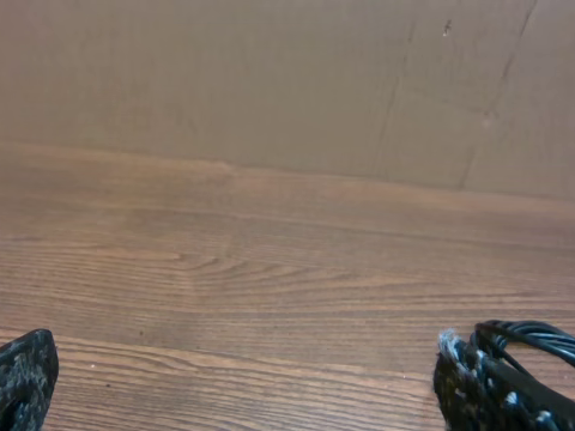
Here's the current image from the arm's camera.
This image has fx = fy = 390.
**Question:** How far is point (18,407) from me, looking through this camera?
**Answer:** 7.6 cm

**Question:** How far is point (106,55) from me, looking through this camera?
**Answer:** 52.4 cm

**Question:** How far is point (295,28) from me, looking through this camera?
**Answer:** 52.1 cm

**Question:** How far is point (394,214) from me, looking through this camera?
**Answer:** 53.4 cm

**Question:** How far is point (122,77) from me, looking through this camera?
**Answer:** 53.9 cm

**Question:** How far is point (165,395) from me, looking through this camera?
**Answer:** 25.8 cm

